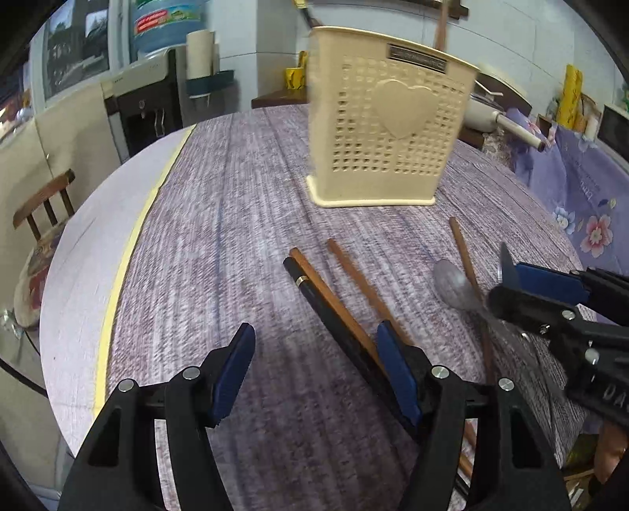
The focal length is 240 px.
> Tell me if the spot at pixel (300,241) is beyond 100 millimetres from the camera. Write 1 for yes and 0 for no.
1
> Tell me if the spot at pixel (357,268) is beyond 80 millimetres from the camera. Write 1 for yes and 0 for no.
1
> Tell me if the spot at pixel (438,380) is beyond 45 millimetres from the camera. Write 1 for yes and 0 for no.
1
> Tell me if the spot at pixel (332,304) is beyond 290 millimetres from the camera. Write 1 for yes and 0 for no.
0
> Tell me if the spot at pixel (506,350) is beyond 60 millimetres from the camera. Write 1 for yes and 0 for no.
1
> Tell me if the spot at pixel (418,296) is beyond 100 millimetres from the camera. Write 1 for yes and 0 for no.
1
